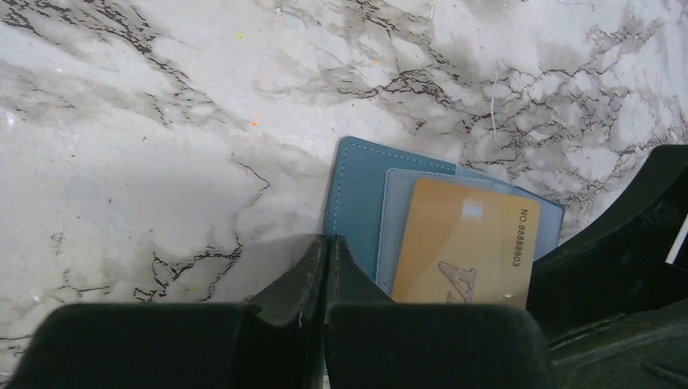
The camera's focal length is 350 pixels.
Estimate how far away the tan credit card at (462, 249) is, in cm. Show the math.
True size ≈ 5.8 cm
Edge pixels: (404, 238), (531, 263)
Size in pixels = sqrt((531 - 404)^2 + (263 - 238)^2) = 129 px
Depth = focal length * true size / size in pixels = 350 * 5.8 / 129 = 15.7 cm
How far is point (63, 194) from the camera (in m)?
0.107
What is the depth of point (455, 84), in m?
0.187
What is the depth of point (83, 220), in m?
0.110
